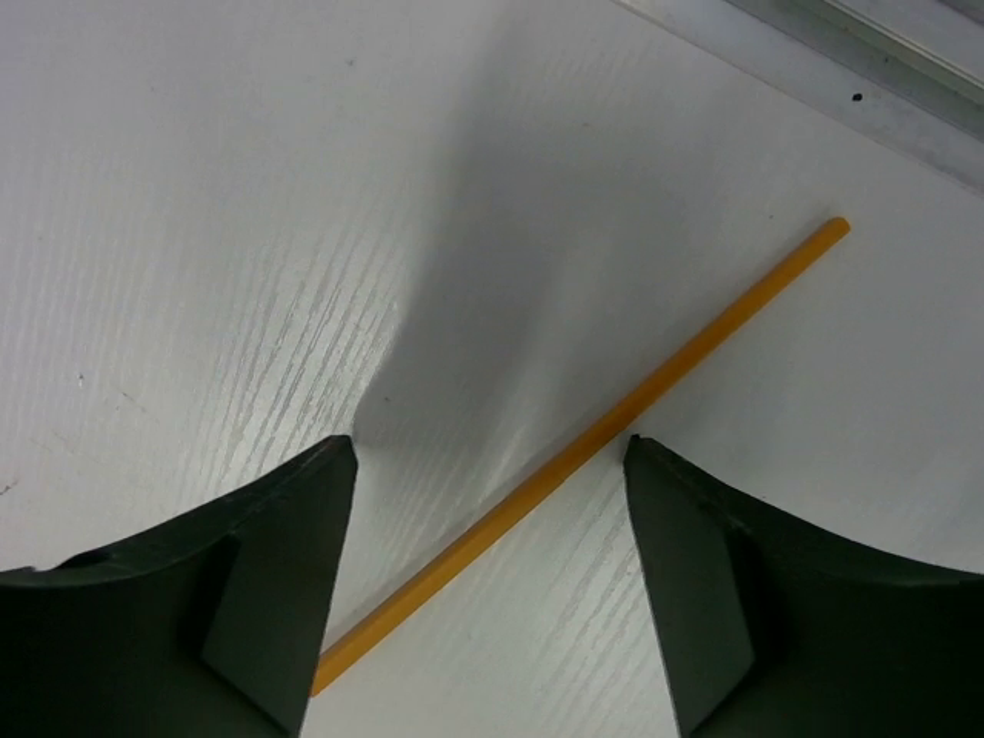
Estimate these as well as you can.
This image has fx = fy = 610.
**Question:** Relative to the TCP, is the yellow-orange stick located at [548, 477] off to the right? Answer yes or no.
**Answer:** yes

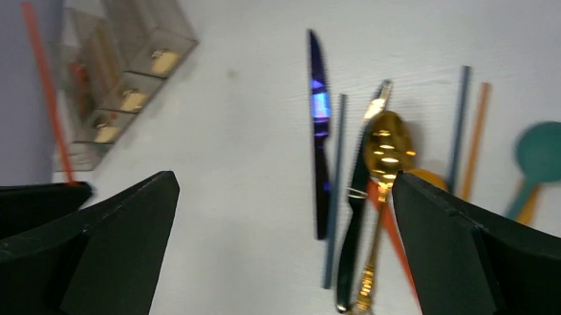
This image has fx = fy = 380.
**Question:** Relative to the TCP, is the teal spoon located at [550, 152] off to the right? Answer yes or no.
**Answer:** yes

